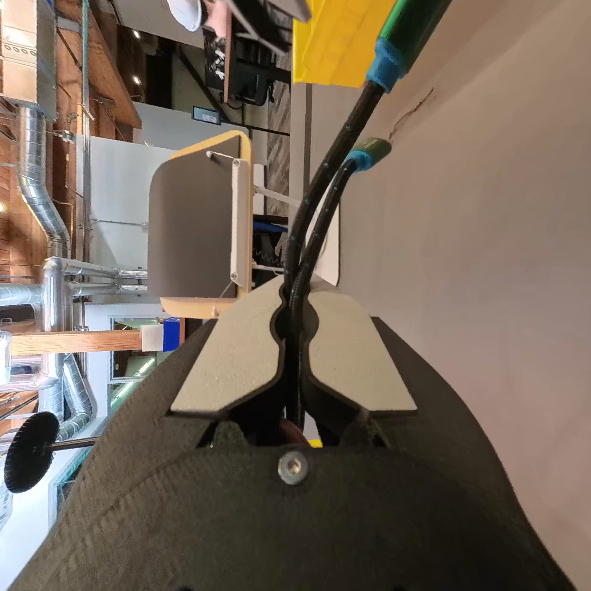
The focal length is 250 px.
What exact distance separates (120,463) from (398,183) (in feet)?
1.100

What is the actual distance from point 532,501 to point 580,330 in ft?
0.390

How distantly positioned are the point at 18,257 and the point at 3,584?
3.415m

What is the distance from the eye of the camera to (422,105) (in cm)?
26.1

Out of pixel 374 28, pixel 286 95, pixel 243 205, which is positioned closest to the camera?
pixel 374 28

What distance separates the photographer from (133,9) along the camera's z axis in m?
4.978

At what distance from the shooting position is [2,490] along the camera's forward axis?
214.2 cm

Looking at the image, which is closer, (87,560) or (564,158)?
(87,560)

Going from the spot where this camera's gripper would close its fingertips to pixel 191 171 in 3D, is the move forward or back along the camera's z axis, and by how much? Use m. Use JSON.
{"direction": "forward", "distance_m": 0.344}

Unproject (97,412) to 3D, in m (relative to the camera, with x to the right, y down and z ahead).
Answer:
(-2.859, 1.689, 3.584)

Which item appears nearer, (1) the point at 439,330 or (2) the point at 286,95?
(1) the point at 439,330

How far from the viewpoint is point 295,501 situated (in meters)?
0.044

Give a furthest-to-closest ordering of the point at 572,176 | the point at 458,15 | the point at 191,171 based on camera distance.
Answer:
the point at 191,171
the point at 458,15
the point at 572,176

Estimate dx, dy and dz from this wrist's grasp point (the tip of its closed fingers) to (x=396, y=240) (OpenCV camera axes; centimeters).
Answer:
(12.1, -5.5, 15.4)

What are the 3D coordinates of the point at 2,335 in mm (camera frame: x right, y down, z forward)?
(-2389, 330, 2023)

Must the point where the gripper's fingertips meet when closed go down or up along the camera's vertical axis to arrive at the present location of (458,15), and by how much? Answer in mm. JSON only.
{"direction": "up", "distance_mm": 240}

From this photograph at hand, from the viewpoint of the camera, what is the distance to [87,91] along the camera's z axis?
376.3 cm

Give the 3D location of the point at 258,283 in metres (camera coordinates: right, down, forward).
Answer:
(-0.317, -0.102, 2.138)

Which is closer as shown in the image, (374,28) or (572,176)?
(572,176)

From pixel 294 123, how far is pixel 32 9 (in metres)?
3.882

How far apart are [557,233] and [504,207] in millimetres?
41

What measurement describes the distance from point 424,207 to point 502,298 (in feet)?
0.391

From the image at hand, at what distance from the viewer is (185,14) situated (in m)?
1.764

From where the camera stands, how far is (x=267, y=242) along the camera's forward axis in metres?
1.908

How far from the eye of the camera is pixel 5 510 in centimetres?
217.1

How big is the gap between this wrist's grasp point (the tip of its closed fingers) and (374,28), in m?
0.338

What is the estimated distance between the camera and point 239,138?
43.2 cm
